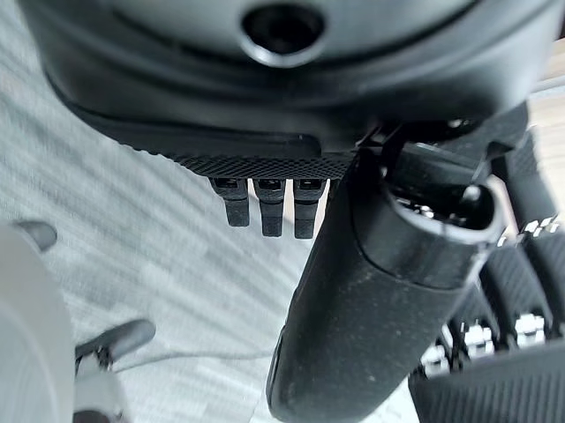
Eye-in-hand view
Q: Give me the range from the camera to point x=149, y=333. Tell me briefly.
A: 0.625 m.
Q: Which lies at the greater depth: point x=454, y=300 or point x=119, y=174? Tell me briefly.
A: Probably point x=119, y=174.
Q: Say the depth of point x=294, y=18. Answer in a sentence.
A: It's roughly 0.041 m from the lens.
